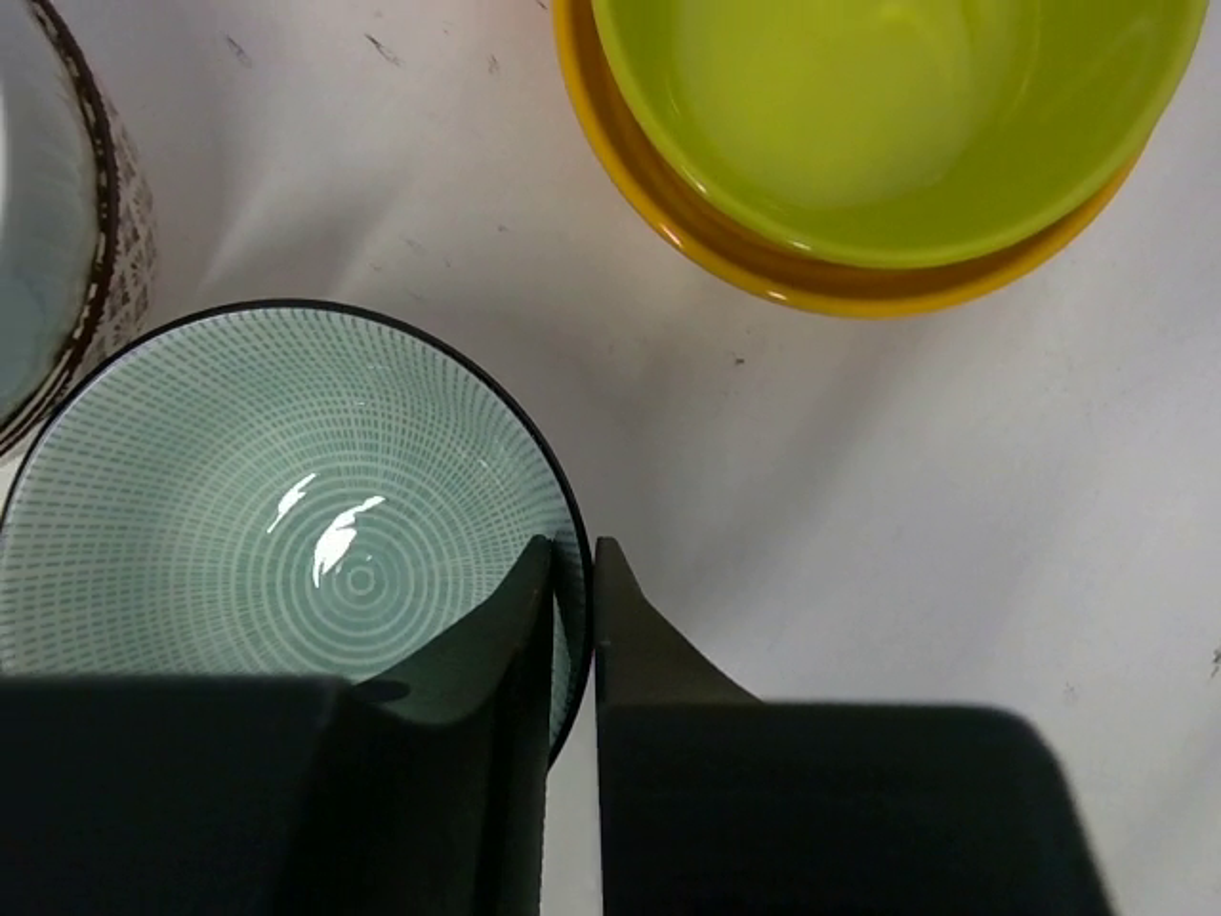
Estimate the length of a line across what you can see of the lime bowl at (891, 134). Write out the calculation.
True span ~ 9.3 cm
Edge pixels: (645, 134), (1149, 134)
Span in the image = 1149 - 645 = 504 px
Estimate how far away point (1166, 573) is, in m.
0.200
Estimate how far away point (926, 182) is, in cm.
17.0
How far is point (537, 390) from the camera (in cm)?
19.2
